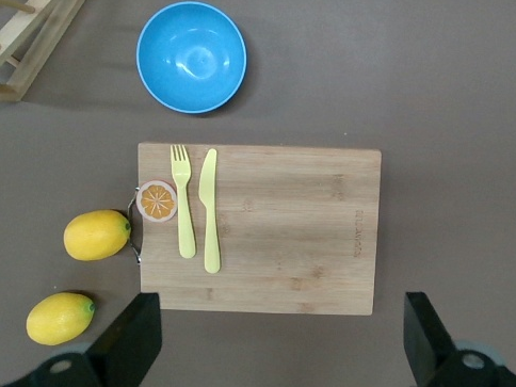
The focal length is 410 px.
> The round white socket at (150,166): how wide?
This image doesn't seem to have a round white socket in it.
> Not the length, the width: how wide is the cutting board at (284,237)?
12.8 inches
